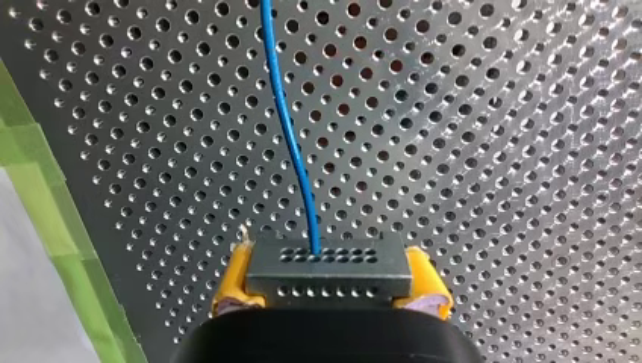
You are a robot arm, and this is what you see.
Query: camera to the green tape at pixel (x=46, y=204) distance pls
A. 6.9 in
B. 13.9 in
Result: B. 13.9 in
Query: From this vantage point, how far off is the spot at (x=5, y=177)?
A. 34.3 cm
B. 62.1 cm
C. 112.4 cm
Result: A. 34.3 cm
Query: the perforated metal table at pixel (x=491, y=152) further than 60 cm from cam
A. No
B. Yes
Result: A. No
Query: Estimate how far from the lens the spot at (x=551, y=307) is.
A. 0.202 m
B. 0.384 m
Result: B. 0.384 m
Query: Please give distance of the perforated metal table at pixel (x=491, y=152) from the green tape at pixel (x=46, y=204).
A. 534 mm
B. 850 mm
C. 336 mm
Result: C. 336 mm
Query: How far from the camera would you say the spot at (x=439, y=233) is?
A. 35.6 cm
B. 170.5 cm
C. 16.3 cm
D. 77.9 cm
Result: A. 35.6 cm
